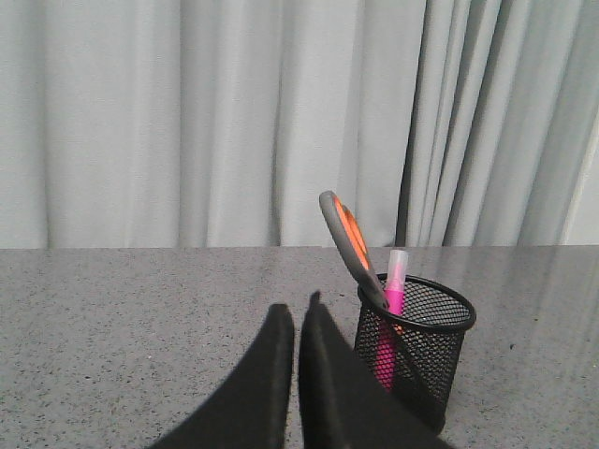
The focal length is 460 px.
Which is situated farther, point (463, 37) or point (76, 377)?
point (463, 37)

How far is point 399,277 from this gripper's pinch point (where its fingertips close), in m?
0.270

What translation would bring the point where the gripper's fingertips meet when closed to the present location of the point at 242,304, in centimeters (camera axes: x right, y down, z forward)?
(-6.2, 7.5, 38.9)

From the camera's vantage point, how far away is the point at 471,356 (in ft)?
1.540

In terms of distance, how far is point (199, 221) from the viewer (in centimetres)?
65.4

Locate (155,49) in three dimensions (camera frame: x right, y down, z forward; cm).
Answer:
(-16.5, -17.9, 53.2)

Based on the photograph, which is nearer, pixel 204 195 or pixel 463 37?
pixel 204 195

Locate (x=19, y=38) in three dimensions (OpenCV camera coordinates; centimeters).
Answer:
(-29.6, -17.7, 49.2)

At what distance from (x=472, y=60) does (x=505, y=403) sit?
0.556 metres

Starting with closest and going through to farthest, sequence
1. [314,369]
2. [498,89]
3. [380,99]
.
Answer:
[314,369], [380,99], [498,89]

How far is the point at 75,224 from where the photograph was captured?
0.593 m

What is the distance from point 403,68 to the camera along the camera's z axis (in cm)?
72.1

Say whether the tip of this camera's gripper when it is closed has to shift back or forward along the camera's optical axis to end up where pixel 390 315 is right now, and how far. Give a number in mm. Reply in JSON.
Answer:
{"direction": "forward", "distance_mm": 210}

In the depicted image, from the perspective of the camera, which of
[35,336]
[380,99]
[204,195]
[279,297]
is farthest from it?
[380,99]

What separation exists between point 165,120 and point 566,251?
0.767 meters

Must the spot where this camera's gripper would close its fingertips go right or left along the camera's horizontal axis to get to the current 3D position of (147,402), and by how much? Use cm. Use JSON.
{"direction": "left", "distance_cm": 11.1}

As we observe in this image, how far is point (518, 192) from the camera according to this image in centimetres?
88.0

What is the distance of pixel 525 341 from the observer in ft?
1.691

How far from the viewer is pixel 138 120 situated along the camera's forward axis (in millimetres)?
550

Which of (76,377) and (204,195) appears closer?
(76,377)

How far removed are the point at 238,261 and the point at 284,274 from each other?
0.217 feet

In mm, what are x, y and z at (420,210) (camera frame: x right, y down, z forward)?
(210, 7, 802)

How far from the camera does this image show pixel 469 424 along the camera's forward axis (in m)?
0.369

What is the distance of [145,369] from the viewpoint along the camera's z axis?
37.8 cm

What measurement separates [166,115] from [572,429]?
1.709 feet

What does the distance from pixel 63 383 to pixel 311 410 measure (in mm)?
330

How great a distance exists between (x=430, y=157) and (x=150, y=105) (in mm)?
460
